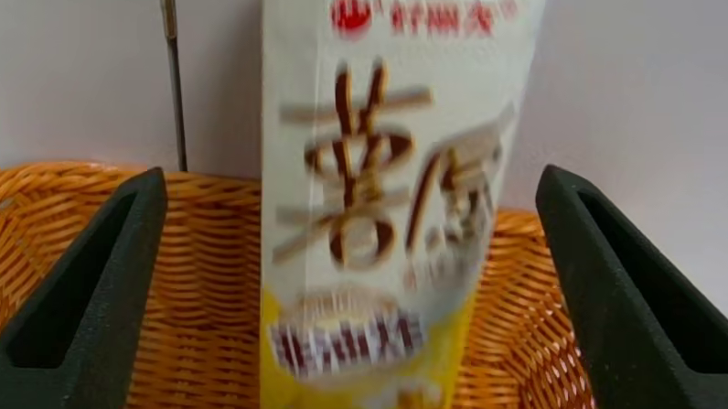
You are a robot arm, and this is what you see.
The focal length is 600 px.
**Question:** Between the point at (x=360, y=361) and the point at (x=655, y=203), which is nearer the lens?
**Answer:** Pretty sure it's the point at (x=360, y=361).

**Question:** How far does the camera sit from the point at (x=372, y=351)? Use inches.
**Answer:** About 6.0 inches.

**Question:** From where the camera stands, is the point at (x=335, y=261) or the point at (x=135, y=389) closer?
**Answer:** It looks like the point at (x=335, y=261) is nearer.

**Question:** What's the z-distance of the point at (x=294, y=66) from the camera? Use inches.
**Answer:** Looks like 4.8 inches.

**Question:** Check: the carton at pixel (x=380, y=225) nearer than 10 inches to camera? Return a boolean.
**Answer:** true

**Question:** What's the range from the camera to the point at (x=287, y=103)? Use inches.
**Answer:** Depth: 4.9 inches.

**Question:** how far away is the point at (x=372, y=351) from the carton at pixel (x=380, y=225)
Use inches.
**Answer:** Looks like 1.5 inches.

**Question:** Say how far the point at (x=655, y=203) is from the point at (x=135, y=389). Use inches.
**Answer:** That's roughly 10.4 inches.

